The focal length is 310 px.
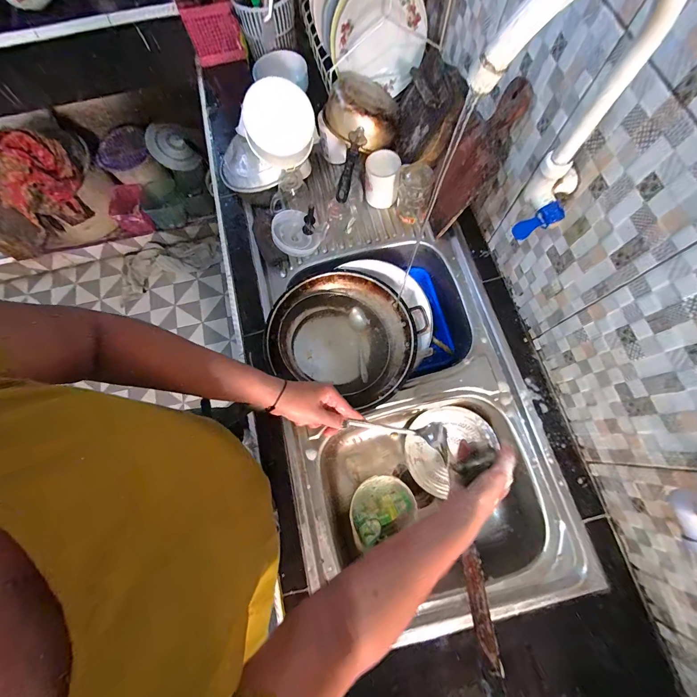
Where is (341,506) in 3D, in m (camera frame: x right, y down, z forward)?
(-0.017, 0.372, 0.733)

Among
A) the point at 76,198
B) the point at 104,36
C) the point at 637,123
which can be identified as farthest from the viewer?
the point at 76,198

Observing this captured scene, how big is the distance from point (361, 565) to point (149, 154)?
1889mm

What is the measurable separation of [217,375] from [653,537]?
0.70 metres

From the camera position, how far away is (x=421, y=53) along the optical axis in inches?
29.65

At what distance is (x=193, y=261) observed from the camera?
69.42 inches

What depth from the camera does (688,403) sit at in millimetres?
385

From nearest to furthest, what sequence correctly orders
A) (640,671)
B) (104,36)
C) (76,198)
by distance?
(640,671) → (104,36) → (76,198)

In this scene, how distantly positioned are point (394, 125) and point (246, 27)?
1.939 ft

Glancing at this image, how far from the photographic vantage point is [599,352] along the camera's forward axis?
49.4 cm

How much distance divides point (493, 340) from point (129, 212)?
1.90 meters

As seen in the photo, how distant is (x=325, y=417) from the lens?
0.45 meters

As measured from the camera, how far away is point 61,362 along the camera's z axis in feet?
1.07

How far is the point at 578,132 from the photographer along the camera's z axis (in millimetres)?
370

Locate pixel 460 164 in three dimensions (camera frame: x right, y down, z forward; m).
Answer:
(0.238, -0.391, 0.662)

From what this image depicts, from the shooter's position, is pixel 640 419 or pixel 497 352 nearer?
pixel 640 419

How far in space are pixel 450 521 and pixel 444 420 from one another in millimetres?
322

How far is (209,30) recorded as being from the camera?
91.2 cm

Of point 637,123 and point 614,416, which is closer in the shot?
point 637,123

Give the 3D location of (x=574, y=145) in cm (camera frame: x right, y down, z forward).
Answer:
(28.1, -25.3, 38.7)

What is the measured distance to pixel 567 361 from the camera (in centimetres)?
57.1

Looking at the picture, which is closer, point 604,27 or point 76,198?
point 604,27

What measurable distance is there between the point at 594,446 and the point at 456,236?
20.65 inches
